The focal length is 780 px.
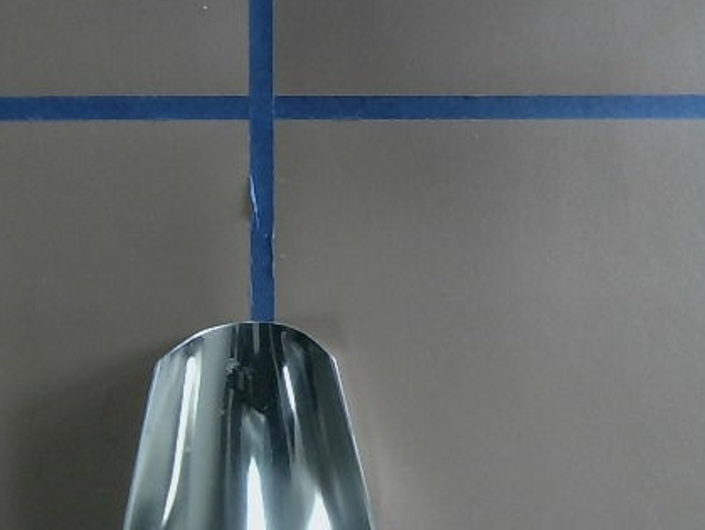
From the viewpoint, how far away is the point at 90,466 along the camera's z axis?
331 mm

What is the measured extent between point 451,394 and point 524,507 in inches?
2.25

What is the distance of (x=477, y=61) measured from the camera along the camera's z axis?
32.5cm

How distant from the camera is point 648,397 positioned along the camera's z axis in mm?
326

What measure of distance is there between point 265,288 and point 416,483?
104mm

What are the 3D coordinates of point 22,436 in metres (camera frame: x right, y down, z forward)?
(-0.136, 0.071, 0.332)

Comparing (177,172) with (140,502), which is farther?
(177,172)

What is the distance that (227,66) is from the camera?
328mm

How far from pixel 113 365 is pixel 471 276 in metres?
0.154

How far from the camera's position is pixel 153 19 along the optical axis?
328 mm

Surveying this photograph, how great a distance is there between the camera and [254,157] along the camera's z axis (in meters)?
0.328

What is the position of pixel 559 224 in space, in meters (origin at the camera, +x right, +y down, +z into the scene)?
(0.088, -0.017, 0.326)

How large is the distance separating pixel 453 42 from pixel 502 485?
0.619 ft

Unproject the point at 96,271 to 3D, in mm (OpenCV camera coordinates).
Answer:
(-106, 3, 330)

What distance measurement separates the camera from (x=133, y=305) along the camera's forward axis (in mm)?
330

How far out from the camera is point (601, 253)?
0.326 metres

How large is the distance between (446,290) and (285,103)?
4.08 inches

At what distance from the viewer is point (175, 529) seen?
11.93 inches

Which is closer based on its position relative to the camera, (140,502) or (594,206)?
(140,502)

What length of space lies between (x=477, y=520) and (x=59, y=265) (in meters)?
0.205

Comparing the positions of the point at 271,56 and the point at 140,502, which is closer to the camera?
the point at 140,502
